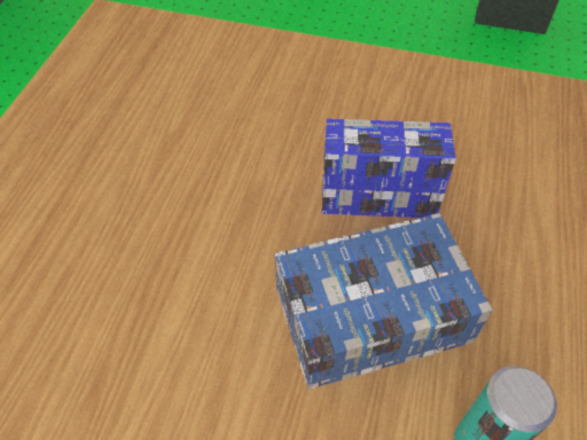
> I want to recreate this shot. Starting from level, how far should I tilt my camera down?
54 deg
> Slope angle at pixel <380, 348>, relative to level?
90 deg
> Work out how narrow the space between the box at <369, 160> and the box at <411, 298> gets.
0.05m
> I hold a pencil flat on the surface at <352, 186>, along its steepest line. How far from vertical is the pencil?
0 deg
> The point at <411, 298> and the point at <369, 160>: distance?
0.16m
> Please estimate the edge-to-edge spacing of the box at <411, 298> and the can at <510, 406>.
0.07m
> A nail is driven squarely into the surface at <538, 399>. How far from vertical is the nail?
0 deg
